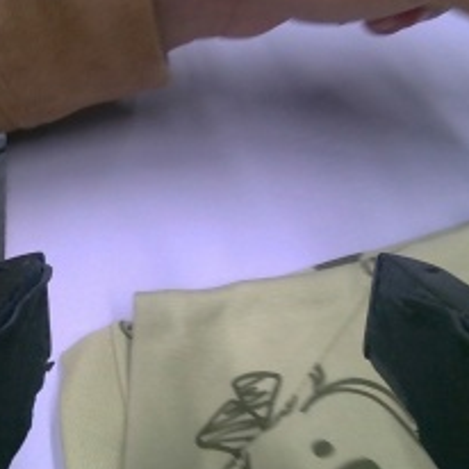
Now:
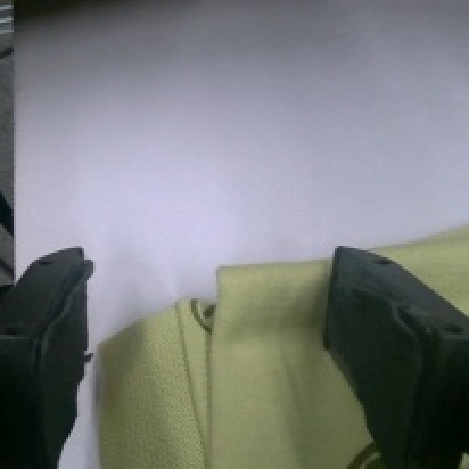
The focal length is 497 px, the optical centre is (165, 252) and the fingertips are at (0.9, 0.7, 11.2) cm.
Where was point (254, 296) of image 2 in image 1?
[163, 314]
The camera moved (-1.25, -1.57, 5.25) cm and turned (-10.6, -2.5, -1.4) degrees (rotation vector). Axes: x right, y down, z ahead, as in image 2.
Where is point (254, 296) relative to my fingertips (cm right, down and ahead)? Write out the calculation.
Match in image 1: (163, 314)
Lens distortion: small
Without the rotation = (163, 314) rotated by (10.6, 2.5, 1.4) degrees = (184, 222)
Disparity in y = 222 - 296 = -74 px
Pixels from centre = 222 - 252 = -30 px
Depth = (focal length * move down - pixels from centre * move ahead) / disparity = (497 * (-1.57) - (-30) * 5.25) / (-74) = (-780.29 - (-157.5)) / (-74) = -622.79 / (-74) = 8.4 cm
Right of the camera = (x - centre x) * depth / focal length = (254 - 165) * 8.4 / 497 = 1.5 cm
Down from the camera = (y - centre y) * depth / focal length = (296 - 252) * 8.4 / 497 = 0.7 cm
Offset = (right, down, depth) - fingertips = (1.5, 0.7, 8.4) - (0.9, 0.7, 11.2) = (0.6, 0.0, -2.8) cm
Between the fingers? maybe
